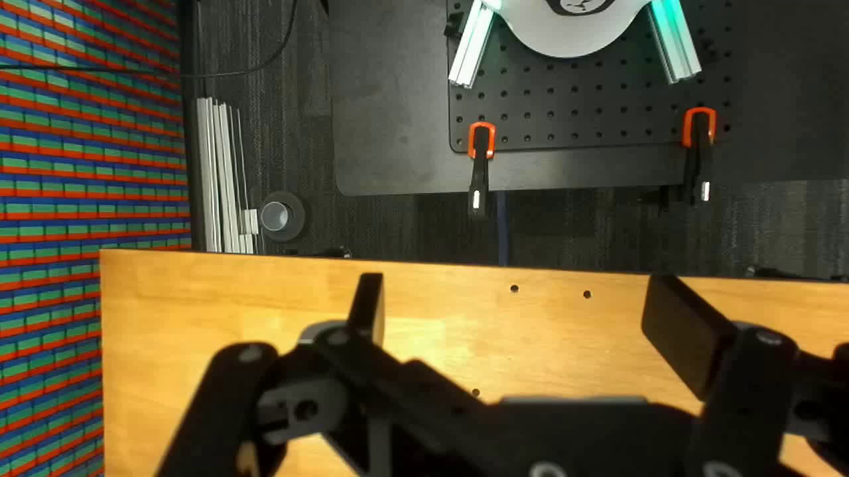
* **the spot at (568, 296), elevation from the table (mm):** 0
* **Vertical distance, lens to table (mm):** 563
